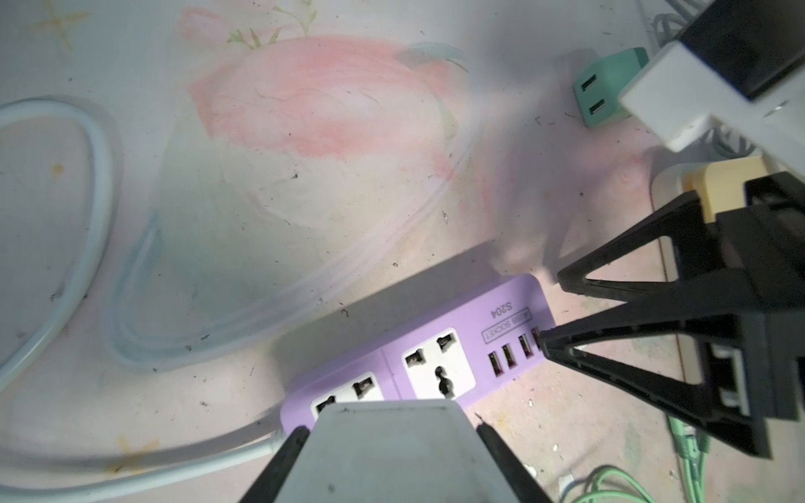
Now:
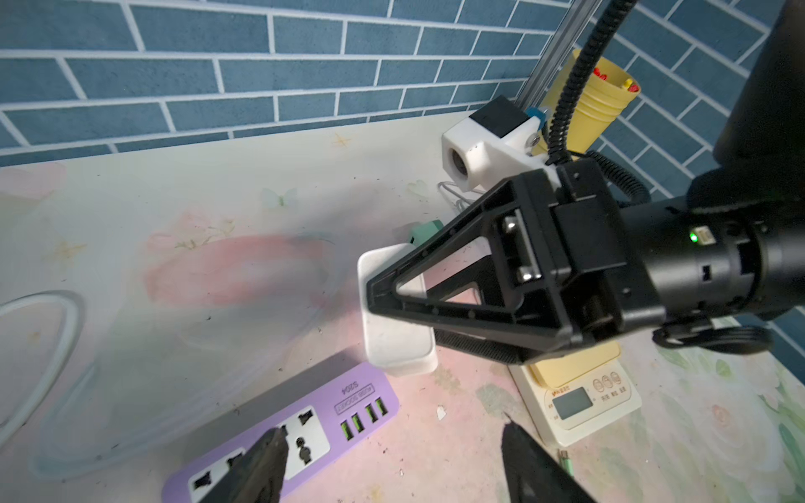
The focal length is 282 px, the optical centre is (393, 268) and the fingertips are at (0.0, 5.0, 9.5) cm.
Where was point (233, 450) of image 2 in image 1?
[361, 374]
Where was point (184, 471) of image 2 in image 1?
[301, 382]
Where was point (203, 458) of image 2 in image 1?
[321, 373]
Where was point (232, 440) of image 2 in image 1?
[359, 360]
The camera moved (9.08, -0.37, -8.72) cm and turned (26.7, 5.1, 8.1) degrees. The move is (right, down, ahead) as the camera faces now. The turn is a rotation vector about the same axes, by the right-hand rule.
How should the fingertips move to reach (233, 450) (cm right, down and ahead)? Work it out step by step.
Same point in image 1: (361, 374)
Lens distortion: small
Without the rotation = (361, 374) rotated by (-26.7, -5.1, -8.1) degrees = (351, 585)
Disparity in y = 585 − 450 = 135 px
Pixels from centre = 585 − 268 = 317 px
Depth = (focal length × move down − pixels from centre × move ahead) / disparity = (282 × (-0.37) − 317 × (-8.72)) / 135 = (-104.34 − (-2764.24)) / 135 = 2659.9 / 135 = 19.7 cm
Right of the camera ≈ -11.2 cm
Down from the camera ≈ 11.9 cm
Offset = (right, down, depth) − fingertips = (-11.2, 11.9, 19.7) − (0.0, 5.0, 9.5) = (-11.2, 6.9, 10.2) cm
Between the fingers? no
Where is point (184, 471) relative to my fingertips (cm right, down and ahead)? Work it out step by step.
Same point in image 1: (301, 382)
Lens distortion: small
Without the rotation = (301, 382) rotated by (-26.7, -5.1, -8.1) degrees = (262, 623)
Disparity in y = 623 − 471 = 152 px
Pixels from centre = 623 − 268 = 355 px
Depth = (focal length × move down − pixels from centre × move ahead) / disparity = (282 × (-0.37) − 355 × (-8.72)) / 152 = (-104.34 − (-3095.6)) / 152 = 2991.26 / 152 = 19.7 cm
Right of the camera ≈ -14.7 cm
Down from the camera ≈ 13.2 cm
Offset = (right, down, depth) − fingertips = (-14.7, 13.2, 19.7) − (0.0, 5.0, 9.5) = (-14.7, 8.2, 10.2) cm
Between the fingers? no
